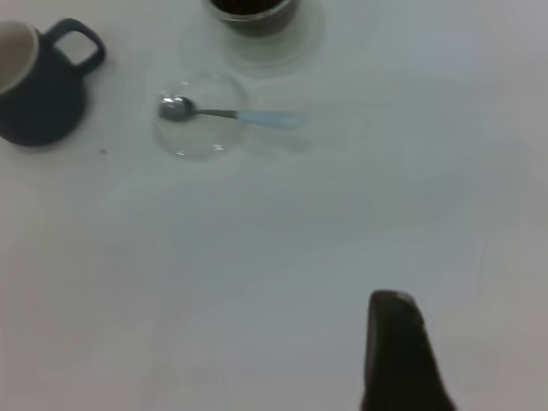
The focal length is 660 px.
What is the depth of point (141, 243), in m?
0.535
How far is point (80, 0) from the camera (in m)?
0.679
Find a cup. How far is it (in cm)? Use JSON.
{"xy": [21, 87], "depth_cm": 53.0}
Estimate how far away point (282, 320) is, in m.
0.480
